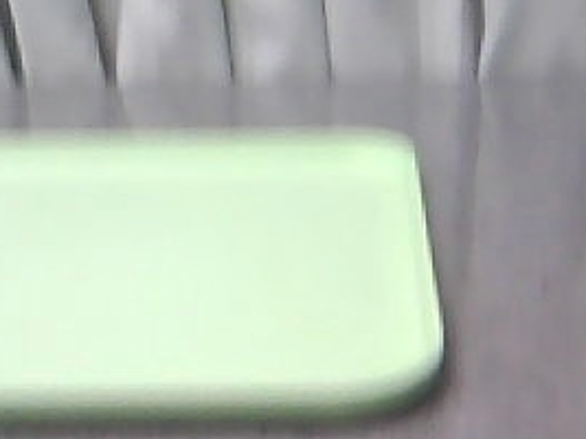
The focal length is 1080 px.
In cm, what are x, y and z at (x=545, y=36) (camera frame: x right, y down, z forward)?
(17.3, -12.5, 74.7)

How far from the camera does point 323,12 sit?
75.7 centimetres

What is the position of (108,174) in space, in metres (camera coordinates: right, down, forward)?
(-0.094, -0.023, 0.560)

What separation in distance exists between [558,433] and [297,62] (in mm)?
492

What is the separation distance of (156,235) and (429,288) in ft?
0.458

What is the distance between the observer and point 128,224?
0.489 metres

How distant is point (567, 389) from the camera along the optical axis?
33.7 cm

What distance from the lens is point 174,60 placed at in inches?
30.42

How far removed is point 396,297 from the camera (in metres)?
0.405

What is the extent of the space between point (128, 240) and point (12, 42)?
36.3 centimetres

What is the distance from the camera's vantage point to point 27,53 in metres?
0.777

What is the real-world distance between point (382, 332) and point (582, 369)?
0.229 feet

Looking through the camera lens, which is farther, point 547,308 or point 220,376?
point 547,308

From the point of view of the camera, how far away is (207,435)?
32.1cm

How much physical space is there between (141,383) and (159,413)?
0.028m

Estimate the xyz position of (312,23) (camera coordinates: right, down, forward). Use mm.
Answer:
(14, -135, 759)

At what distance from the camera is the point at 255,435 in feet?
1.051

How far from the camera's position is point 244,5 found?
0.759 metres

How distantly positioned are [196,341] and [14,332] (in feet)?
0.220
